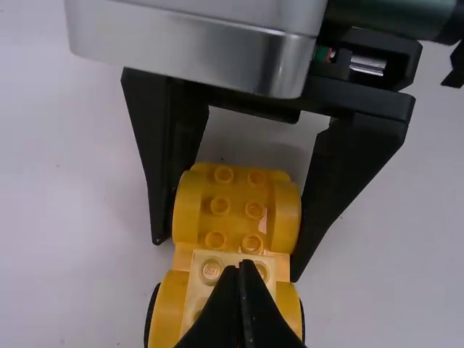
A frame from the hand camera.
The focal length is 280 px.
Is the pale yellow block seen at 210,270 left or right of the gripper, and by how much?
11 mm left
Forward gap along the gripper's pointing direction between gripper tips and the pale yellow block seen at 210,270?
7 mm
